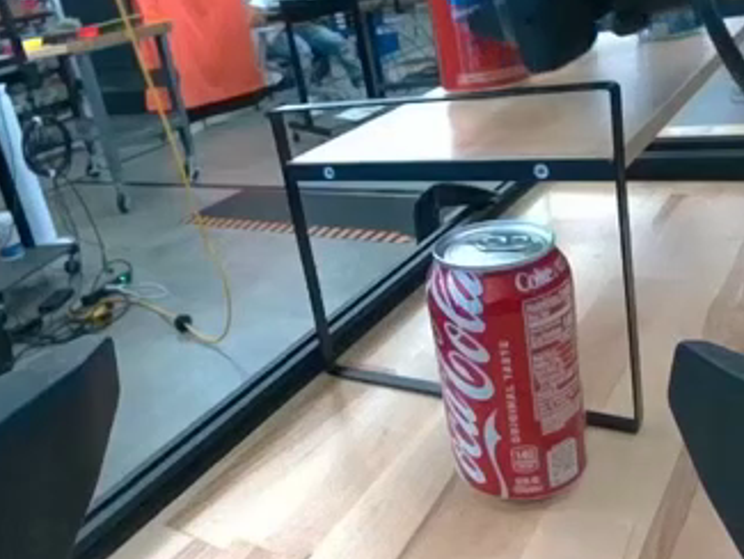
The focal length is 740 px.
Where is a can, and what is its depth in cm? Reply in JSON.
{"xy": [502, 305], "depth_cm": 31.7}
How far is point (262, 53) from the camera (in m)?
4.822
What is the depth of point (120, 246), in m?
3.871
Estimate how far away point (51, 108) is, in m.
4.333
